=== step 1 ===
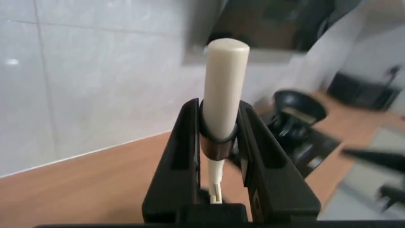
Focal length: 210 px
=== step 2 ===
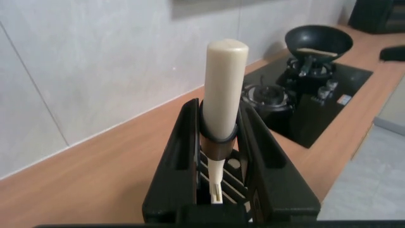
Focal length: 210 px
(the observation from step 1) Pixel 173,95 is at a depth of 33.6 inches.
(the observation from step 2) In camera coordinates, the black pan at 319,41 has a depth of 39.4 inches.
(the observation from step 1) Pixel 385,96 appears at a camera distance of 58.2 inches.
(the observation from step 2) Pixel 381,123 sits 63.4 inches from the camera.
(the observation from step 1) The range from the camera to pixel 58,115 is 22.9 inches.
